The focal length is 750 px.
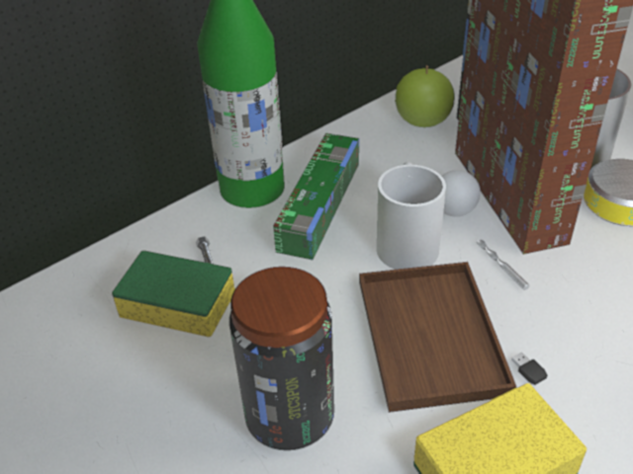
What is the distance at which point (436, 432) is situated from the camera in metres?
0.57

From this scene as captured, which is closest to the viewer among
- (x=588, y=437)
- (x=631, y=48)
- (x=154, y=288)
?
(x=588, y=437)

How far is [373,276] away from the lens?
0.74 metres

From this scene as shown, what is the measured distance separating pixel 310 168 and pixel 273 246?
0.332ft

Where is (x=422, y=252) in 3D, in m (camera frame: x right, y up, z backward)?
(0.106, -0.015, -0.743)

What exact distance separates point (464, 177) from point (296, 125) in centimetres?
54.9

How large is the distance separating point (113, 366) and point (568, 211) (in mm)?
465

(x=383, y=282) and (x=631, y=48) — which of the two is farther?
(x=631, y=48)

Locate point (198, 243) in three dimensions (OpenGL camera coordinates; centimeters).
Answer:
(-12.4, -0.7, -78.7)

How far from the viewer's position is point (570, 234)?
2.521 ft

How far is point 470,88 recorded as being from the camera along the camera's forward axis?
824 millimetres

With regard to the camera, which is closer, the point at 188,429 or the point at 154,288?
the point at 188,429

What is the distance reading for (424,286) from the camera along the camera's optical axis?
0.74 m

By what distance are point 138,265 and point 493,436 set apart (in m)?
0.37

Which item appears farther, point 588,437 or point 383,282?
point 383,282

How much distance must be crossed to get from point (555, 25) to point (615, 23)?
48 millimetres

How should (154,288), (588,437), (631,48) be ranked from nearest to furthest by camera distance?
(588,437), (154,288), (631,48)

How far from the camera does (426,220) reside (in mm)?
716

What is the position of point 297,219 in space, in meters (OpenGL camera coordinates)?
(-0.020, 0.018, -0.765)

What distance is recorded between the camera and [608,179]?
31.71 inches

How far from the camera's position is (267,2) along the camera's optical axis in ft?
3.65

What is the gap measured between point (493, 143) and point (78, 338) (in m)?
0.46

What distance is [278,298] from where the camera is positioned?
0.54 m
